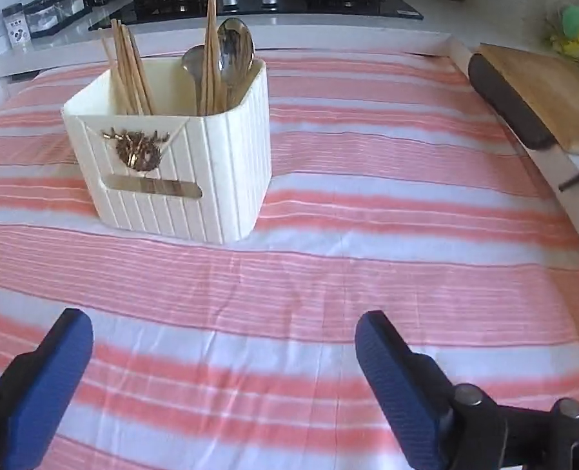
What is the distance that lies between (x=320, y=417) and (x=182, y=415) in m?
0.088

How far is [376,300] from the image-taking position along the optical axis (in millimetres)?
300

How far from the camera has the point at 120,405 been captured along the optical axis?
231 millimetres

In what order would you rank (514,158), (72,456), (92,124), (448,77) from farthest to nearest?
(448,77)
(514,158)
(92,124)
(72,456)

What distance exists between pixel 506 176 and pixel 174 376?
1.329 ft

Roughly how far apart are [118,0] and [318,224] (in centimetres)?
111.1

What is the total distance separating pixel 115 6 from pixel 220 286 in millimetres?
1030

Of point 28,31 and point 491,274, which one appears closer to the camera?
point 491,274

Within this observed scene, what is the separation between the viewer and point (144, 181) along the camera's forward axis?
306 mm

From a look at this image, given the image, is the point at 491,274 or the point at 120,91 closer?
the point at 491,274

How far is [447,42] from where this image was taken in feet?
2.155

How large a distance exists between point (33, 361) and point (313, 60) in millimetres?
672

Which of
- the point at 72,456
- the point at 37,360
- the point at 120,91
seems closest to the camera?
the point at 37,360

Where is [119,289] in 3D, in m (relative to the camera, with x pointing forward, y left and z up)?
(0.300, 0.136, -0.047)

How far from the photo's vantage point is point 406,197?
38.3 centimetres

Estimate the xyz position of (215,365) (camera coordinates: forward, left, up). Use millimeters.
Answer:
(260, 48, -90)

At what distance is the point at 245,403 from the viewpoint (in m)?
0.241

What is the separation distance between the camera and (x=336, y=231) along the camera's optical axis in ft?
1.154

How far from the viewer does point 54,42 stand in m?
0.703

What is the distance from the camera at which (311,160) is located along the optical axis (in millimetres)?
424

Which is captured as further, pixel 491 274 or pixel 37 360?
pixel 491 274

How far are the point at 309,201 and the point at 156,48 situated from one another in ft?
1.704

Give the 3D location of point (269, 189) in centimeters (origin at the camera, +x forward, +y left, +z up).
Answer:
(39.2, 2.0, 4.5)
